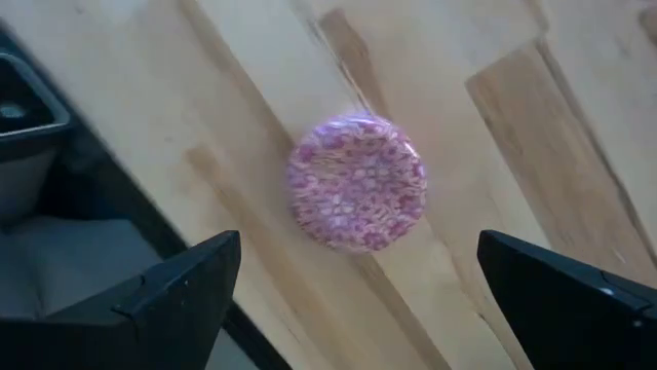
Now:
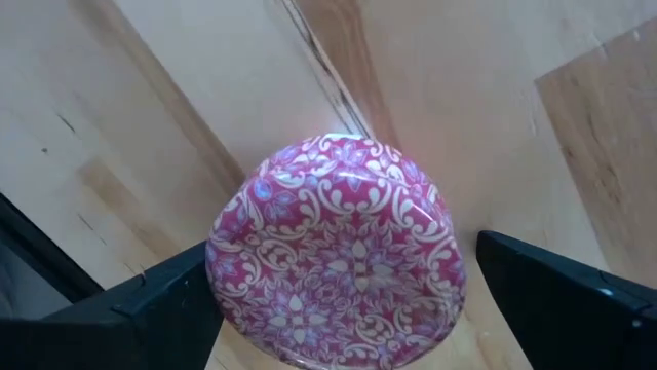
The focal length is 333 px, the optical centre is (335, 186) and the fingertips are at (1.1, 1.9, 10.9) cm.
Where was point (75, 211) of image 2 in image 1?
[178, 182]
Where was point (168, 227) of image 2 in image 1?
[241, 187]
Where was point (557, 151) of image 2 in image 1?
[480, 120]
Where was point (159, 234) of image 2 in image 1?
[233, 193]
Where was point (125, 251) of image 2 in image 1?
[207, 209]
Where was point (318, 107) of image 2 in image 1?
[343, 103]
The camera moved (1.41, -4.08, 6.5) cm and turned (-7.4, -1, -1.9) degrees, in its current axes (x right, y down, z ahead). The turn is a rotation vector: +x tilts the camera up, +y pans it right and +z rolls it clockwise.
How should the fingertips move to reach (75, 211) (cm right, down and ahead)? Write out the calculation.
Same point in image 1: (178, 182)
Lens distortion: small
Without the rotation = (178, 182) rotated by (7.4, 1, 1.9) degrees = (184, 134)
Parallax in x = 184 - 75 = 109 px
Pixels from centre = 184 - 335 = -151 px
Depth = (focal length * move right - pixels from centre * move ahead) / parallax = (333 * 1.41 - (-151) * 6.5) / 109 = (469.53 - (-981.5)) / 109 = 1451.03 / 109 = 13.3 cm
Right of the camera = (x - centre x) * depth / focal length = (75 - 335) * 13.3 / 333 = -10.4 cm
Down from the camera = (y - centre y) * depth / focal length = (211 - 186) * 13.3 / 333 = 1.0 cm
Offset = (right, down, depth) - fingertips = (-10.4, 1.0, 13.3) - (1.1, 1.9, 10.9) = (-11.5, -0.9, 2.4) cm
Is that point where the fingertips would close? no
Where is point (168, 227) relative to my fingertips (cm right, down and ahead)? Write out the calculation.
Same point in image 1: (241, 187)
Lens distortion: small
Without the rotation = (241, 187) rotated by (7.4, 1, 1.9) degrees = (247, 141)
Parallax in y = 141 - 227 = -86 px
Pixels from centre = 141 - 186 = -45 px
Depth = (focal length * move down - pixels from centre * move ahead) / parallax = (333 * (-4.08) - (-45) * 6.5) / (-86) = (-1358.64 - (-292.5)) / (-86) = -1066.14 / (-86) = 12.4 cm
Right of the camera = (x - centre x) * depth / focal length = (168 - 335) * 12.4 / 333 = -6.2 cm
Down from the camera = (y - centre y) * depth / focal length = (227 - 186) * 12.4 / 333 = 1.5 cm
Offset = (right, down, depth) - fingertips = (-6.2, 1.5, 12.4) - (1.1, 1.9, 10.9) = (-7.3, -0.4, 1.5) cm
Is that point where the fingertips would close? no
